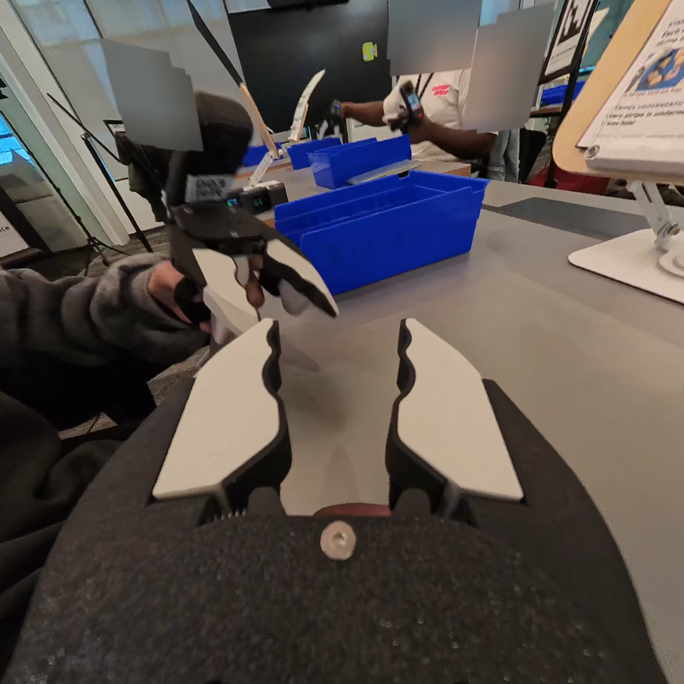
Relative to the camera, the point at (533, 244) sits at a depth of 45 centimeters.
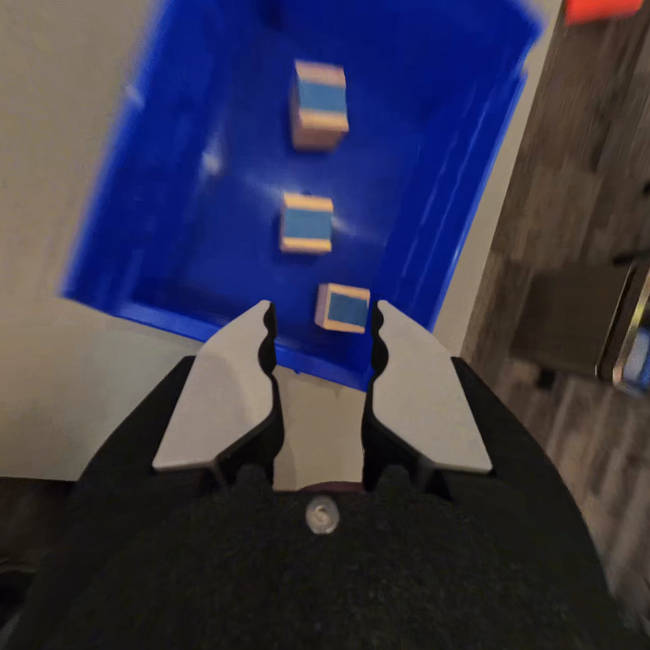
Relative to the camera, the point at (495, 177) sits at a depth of 32 centimeters.
